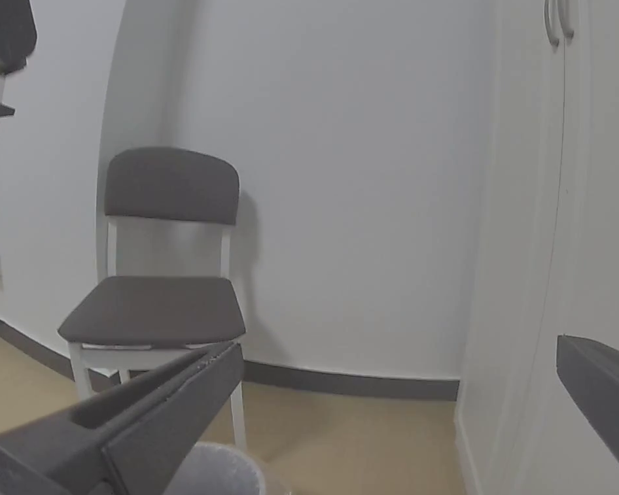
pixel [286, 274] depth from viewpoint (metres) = 1.148
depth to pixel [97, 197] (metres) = 0.937
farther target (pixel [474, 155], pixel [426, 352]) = pixel [426, 352]
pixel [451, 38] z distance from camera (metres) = 0.853
